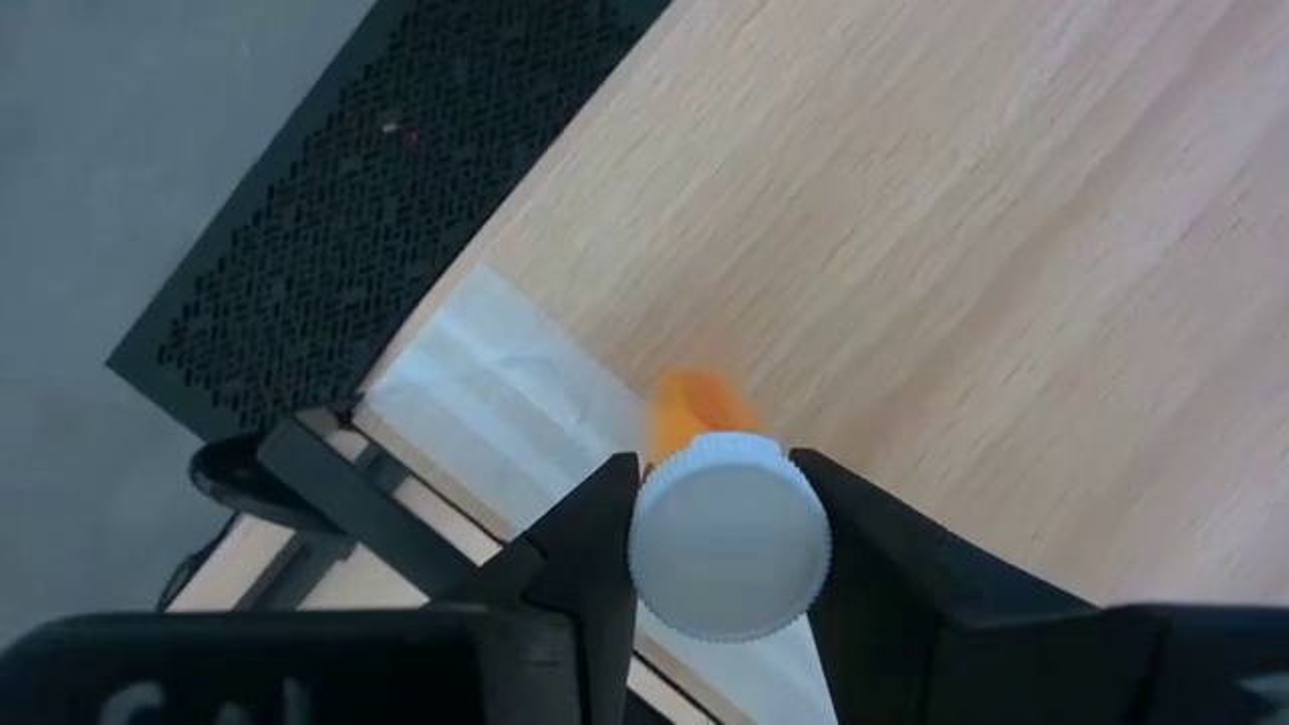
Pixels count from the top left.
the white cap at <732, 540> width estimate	26 millimeters
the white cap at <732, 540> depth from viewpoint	83 millimeters
